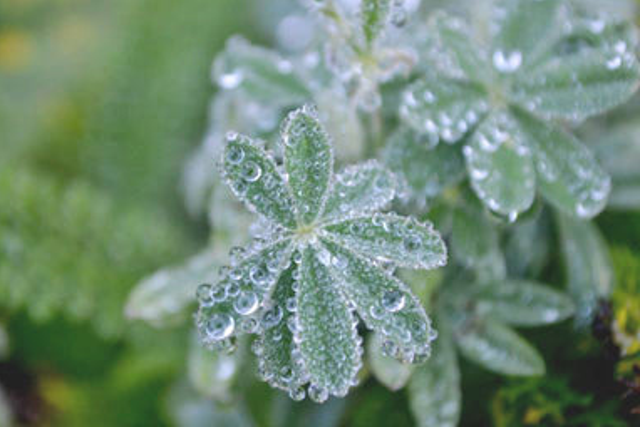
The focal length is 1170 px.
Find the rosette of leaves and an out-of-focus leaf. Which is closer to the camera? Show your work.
Rosette of leaves: pixel (317, 265), depth: about 16.4 cm
Out-of-focus leaf: pixel (585, 265), depth: about 19.8 cm
Depths: 16.4 < 19.8
Answer: rosette of leaves
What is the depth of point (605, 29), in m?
0.195
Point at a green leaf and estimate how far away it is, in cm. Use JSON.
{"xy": [325, 330], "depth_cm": 15.9}
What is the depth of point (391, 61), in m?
0.184
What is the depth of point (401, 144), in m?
0.186
